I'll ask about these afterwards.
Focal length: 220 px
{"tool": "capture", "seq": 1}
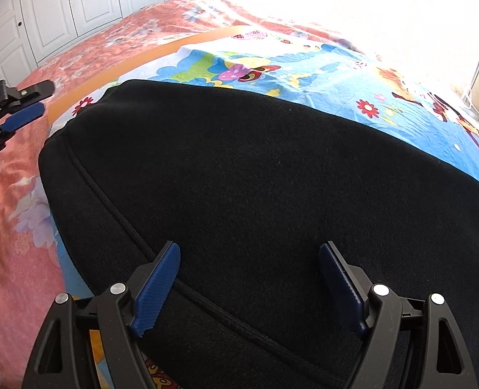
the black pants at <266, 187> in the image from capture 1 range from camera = 0.131 m
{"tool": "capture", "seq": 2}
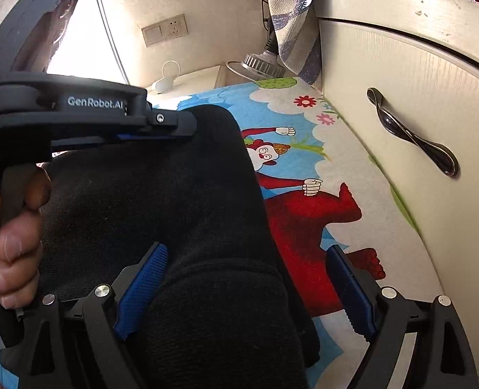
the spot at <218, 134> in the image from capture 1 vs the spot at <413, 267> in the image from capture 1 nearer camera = the spot at <413, 267> in the image from capture 1
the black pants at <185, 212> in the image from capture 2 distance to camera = 0.119 m
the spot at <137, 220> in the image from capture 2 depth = 0.124 m
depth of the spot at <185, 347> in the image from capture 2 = 0.055 m
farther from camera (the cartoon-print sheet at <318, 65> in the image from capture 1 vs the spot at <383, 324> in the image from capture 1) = the cartoon-print sheet at <318, 65> in the image from capture 1
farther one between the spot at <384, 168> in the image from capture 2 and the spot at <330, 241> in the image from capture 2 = the spot at <384, 168> in the image from capture 2
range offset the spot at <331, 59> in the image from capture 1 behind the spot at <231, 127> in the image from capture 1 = 0.173 m
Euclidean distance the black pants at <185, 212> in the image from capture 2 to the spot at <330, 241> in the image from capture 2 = 0.104 m
